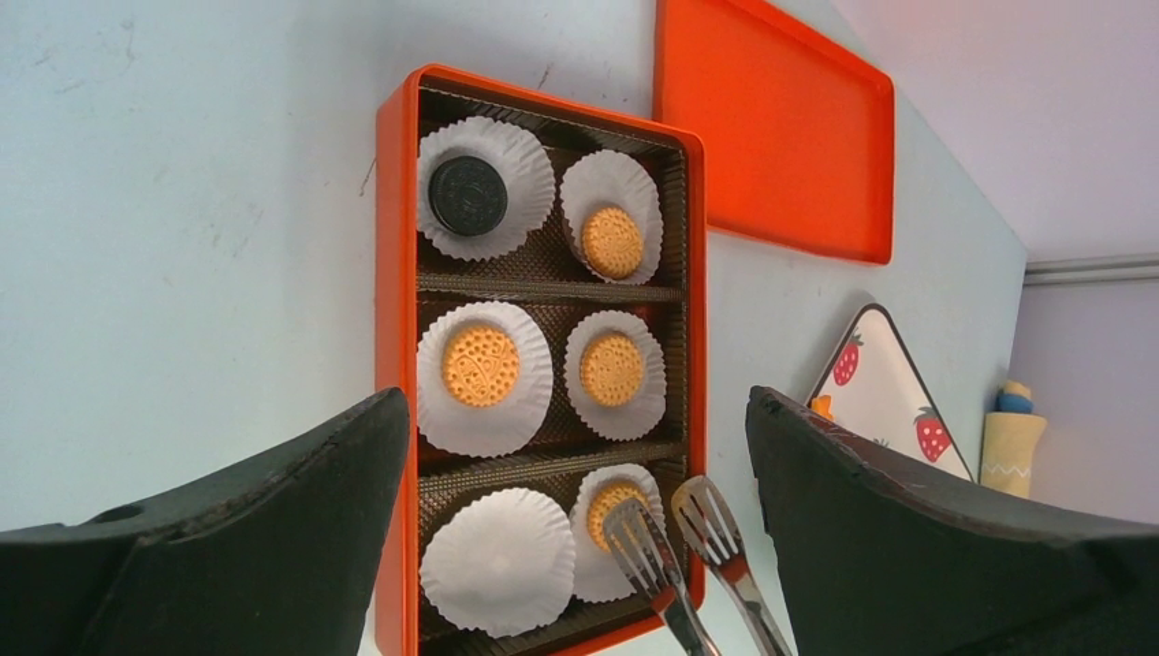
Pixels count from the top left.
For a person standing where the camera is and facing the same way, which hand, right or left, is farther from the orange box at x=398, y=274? right
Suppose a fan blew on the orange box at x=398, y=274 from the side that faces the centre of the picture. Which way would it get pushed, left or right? left
